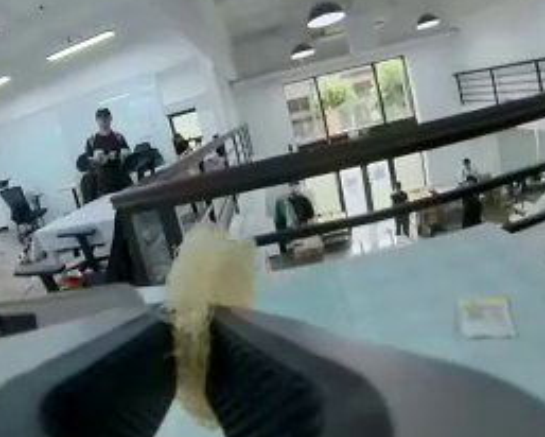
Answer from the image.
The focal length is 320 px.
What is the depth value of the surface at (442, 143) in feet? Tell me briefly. From the viewpoint of this photo, the surface at (442, 143) is 3.0 ft away.
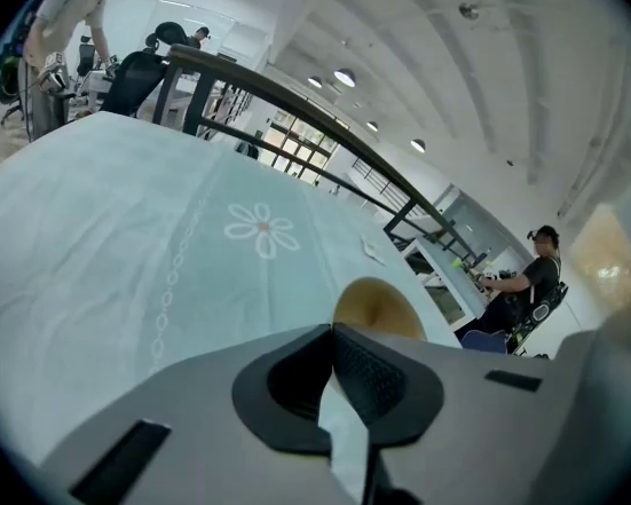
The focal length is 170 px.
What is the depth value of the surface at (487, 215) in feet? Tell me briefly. From the viewpoint of this photo, the surface at (487, 215) is 11.5 ft away.
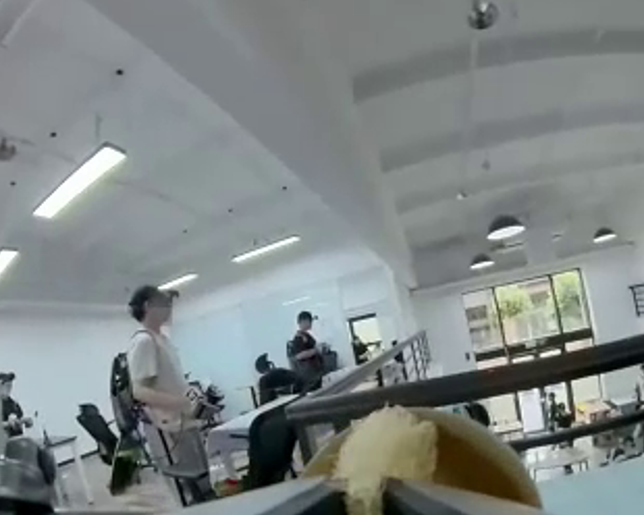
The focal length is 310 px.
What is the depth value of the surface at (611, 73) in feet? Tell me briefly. From the viewpoint of this photo, the surface at (611, 73) is 9.0 ft away.
